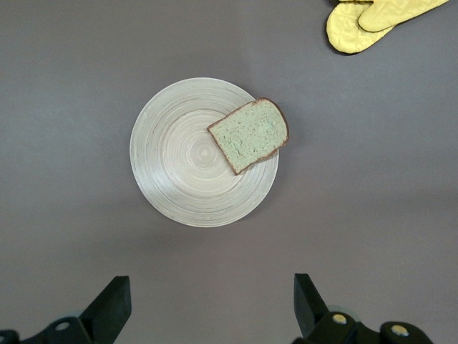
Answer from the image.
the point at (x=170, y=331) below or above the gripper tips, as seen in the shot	Below
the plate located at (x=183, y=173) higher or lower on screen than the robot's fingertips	Higher
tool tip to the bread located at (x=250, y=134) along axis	38 cm
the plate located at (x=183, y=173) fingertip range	44 cm
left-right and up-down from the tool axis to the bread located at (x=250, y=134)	Right by 5 cm / up by 11 cm
